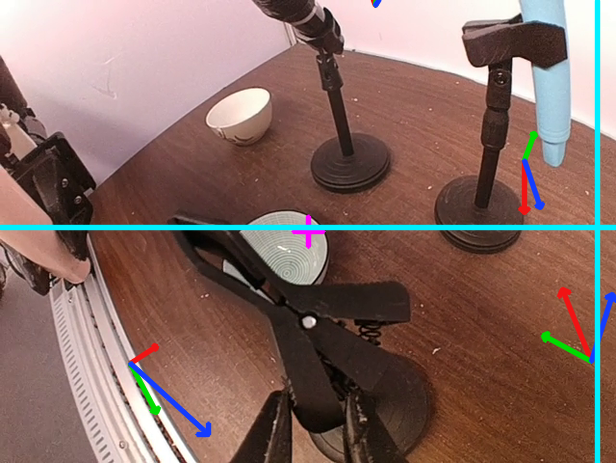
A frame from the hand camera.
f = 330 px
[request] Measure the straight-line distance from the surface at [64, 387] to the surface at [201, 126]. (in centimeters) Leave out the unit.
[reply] 55.7
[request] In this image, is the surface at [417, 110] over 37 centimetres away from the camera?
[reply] yes
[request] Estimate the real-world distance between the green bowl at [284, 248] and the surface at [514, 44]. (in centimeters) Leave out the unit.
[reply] 29.5
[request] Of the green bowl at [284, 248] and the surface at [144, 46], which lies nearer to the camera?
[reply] green bowl at [284, 248]
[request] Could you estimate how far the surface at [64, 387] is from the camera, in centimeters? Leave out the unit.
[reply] 33.6
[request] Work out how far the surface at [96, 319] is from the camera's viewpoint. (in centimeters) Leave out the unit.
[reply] 40.1
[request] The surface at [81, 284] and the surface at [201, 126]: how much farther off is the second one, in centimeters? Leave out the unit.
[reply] 18.8
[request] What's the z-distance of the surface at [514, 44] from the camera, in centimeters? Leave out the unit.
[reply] 17.9
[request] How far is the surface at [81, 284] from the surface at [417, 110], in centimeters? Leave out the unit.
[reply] 64.2
